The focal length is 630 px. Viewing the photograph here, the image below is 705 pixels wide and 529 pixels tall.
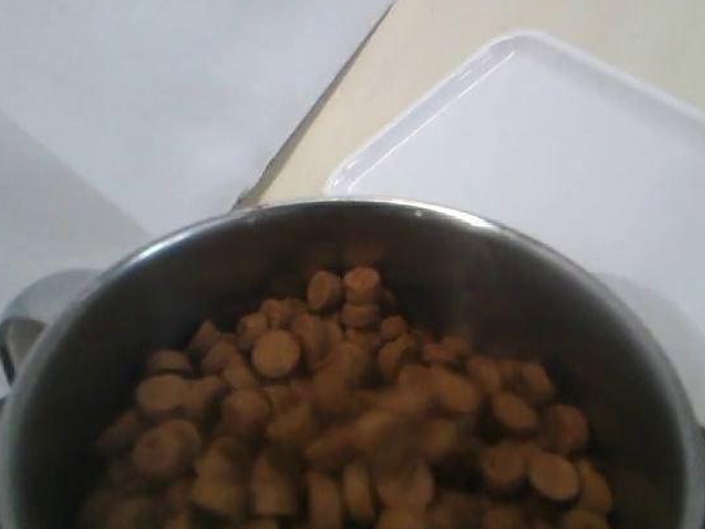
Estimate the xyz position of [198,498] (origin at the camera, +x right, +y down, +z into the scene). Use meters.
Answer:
(-0.016, 0.024, 0.066)

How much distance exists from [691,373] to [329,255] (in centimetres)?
24.7

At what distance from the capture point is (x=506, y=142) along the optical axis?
1.349 feet

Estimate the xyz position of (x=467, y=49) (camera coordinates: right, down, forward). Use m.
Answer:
(0.087, -0.162, 0.476)

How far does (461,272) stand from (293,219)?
3.0 cm

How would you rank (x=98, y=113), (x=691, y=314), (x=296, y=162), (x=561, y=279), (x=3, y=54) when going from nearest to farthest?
(x=561, y=279) → (x=691, y=314) → (x=3, y=54) → (x=98, y=113) → (x=296, y=162)

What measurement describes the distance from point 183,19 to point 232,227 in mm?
352

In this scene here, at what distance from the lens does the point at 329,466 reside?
75mm

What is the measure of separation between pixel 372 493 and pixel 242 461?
0.02m

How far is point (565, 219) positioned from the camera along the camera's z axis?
1.192ft

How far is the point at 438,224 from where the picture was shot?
0.11m

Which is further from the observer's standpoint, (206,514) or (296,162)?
(296,162)

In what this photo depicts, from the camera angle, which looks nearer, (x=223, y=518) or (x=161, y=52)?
(x=223, y=518)

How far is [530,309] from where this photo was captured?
0.10 metres

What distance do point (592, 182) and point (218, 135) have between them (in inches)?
10.07

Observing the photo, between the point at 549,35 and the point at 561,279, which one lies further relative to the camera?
the point at 549,35

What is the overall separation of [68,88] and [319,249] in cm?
32.3

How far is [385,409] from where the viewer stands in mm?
91

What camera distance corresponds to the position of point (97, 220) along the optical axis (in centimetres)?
41.1

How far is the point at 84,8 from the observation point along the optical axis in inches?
14.44

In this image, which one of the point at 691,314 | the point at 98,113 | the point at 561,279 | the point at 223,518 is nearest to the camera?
the point at 223,518

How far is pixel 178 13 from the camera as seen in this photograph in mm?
408

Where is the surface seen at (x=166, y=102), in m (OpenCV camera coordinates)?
(-0.123, -0.107, 0.419)
